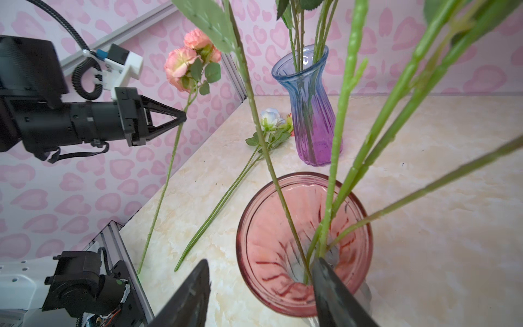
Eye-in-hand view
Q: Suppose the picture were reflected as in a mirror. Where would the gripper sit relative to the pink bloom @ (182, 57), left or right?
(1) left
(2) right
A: 1
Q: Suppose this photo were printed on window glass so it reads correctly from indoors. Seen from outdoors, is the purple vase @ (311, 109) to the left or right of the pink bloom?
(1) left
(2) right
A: 1
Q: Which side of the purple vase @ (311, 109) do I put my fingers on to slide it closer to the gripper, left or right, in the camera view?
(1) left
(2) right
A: 2
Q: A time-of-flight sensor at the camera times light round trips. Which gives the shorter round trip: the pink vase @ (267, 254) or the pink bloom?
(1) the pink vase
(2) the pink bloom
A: 1
